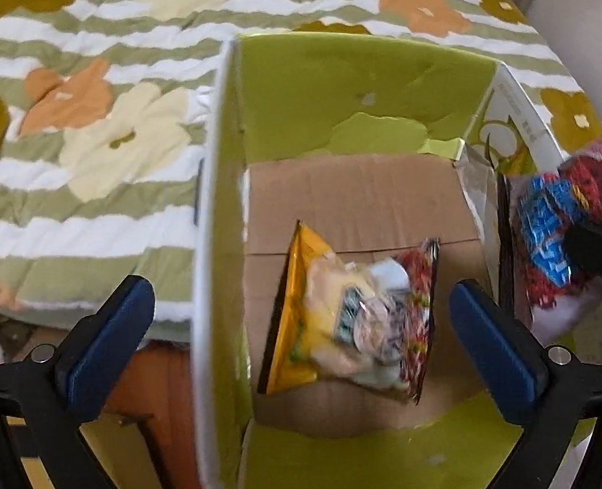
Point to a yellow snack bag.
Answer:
[354,322]

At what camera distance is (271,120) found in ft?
0.93

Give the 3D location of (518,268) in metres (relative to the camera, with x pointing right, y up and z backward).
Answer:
(0.114, -0.017, -0.161)

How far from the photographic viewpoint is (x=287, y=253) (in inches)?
11.21

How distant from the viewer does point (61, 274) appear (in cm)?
41.7

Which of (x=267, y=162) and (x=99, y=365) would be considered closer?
(x=99, y=365)

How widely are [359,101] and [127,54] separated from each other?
0.60m

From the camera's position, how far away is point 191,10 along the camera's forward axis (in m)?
0.69

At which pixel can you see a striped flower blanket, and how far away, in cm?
(75, 117), 52.8 cm

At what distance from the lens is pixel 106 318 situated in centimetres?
8.6

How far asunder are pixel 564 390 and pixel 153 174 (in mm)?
557

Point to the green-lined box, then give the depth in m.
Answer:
(360,89), 0.277 m

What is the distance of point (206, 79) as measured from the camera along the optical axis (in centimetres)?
59.3

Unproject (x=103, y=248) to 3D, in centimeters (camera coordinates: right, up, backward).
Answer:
(-27.7, -1.6, -44.2)

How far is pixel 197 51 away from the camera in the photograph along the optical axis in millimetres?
635

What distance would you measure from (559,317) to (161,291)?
1.397 ft

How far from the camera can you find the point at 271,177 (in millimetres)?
309

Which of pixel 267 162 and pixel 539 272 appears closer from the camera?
pixel 539 272

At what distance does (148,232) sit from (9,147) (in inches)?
14.52

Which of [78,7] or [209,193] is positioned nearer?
[209,193]
